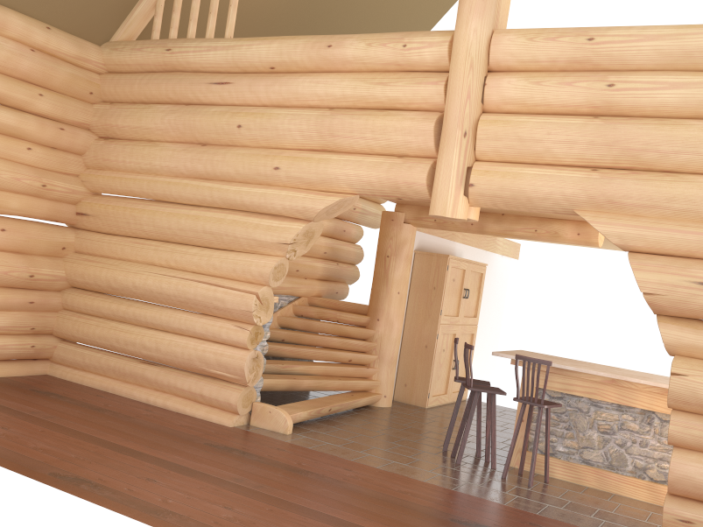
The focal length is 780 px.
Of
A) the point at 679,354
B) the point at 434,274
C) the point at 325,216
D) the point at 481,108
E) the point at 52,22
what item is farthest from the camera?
the point at 434,274

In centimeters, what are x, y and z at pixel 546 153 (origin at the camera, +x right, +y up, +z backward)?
(182, 102, -731)

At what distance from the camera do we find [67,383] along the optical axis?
31.8ft

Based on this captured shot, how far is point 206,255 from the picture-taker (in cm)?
922

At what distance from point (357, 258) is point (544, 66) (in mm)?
6256

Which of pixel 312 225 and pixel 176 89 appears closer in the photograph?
pixel 312 225

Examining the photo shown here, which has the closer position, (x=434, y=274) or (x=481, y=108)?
(x=481, y=108)

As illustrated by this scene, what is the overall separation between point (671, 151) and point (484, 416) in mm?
6355

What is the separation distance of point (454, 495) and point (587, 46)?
4318 millimetres

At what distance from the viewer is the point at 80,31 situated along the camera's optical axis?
32.4ft

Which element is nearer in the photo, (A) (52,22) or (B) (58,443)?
(B) (58,443)

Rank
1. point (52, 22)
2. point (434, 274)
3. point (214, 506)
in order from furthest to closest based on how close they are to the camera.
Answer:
point (434, 274)
point (52, 22)
point (214, 506)

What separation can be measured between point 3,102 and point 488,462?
23.1 feet

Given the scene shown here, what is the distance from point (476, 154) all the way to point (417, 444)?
11.9ft

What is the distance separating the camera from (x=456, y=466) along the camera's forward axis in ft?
27.8

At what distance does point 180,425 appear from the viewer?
8406 millimetres

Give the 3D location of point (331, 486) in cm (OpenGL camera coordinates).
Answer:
(-18, -200, -693)

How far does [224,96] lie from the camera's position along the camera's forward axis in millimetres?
9246

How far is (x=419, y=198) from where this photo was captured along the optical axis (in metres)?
7.96

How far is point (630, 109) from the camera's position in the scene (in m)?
7.07

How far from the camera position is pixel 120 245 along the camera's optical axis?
9.87 meters

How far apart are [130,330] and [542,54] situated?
5.78 metres

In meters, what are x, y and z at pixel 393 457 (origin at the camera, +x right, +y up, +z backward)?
(0.46, -2.11, -8.42)
